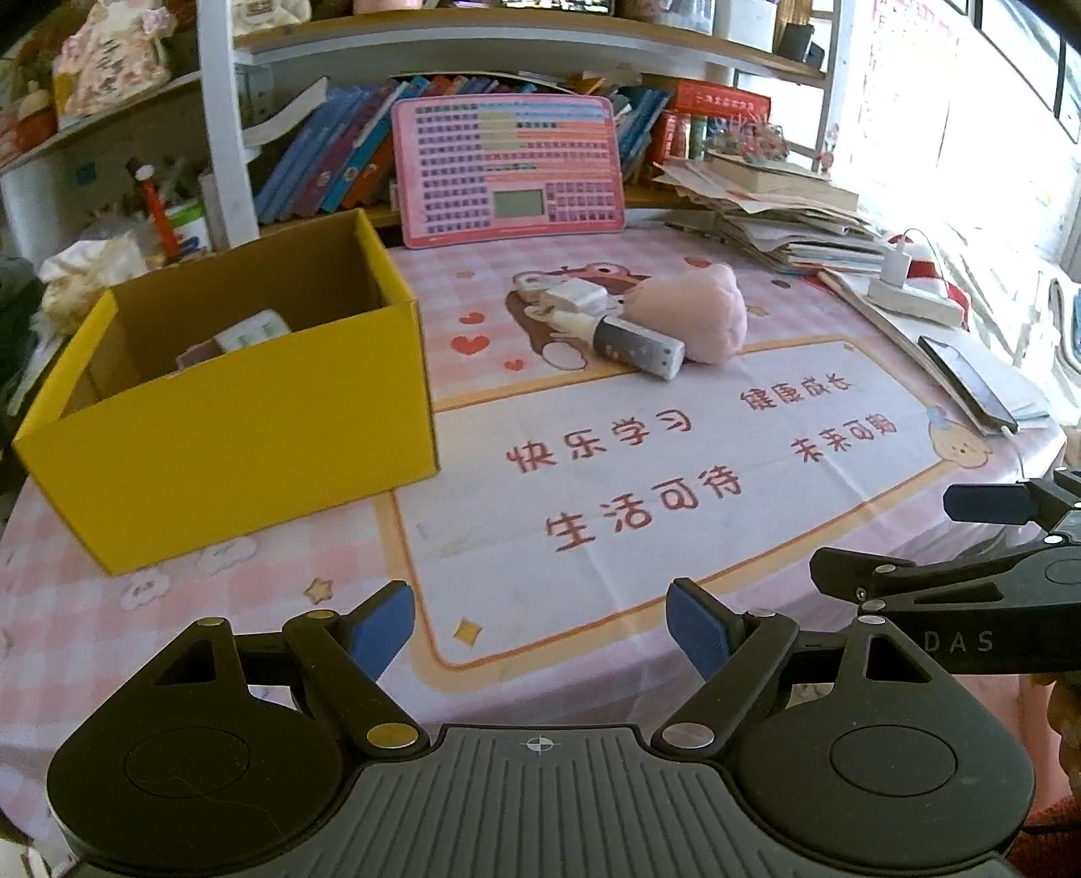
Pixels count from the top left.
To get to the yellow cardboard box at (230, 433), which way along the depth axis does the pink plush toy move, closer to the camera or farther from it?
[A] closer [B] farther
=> [A]
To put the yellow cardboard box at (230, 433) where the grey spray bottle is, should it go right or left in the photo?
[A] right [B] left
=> [A]
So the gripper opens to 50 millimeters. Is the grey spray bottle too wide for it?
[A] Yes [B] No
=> [B]
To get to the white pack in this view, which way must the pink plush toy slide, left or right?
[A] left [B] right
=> [A]
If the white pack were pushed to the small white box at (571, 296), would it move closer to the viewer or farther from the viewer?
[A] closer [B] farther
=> [B]
